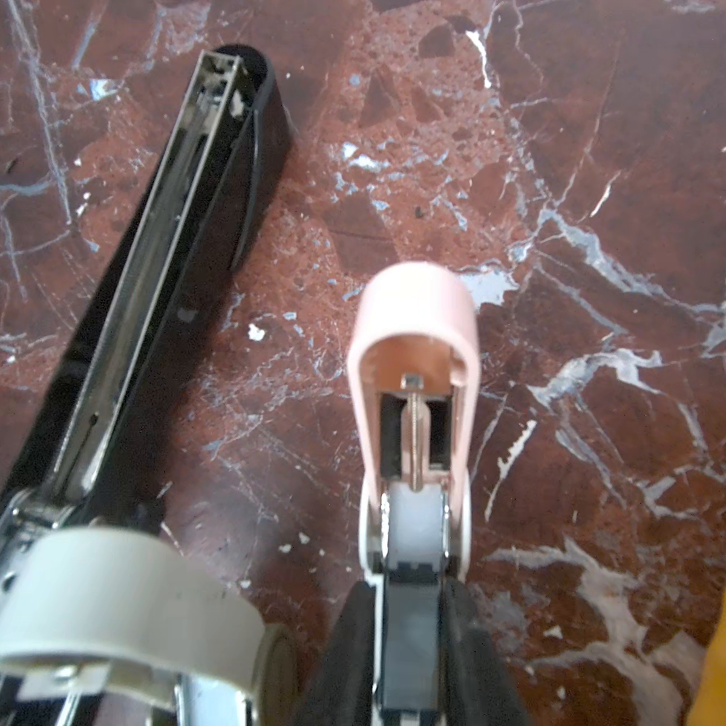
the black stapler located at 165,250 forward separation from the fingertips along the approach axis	0.058 m.
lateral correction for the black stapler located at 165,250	Left.
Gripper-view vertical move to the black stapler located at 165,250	Up.
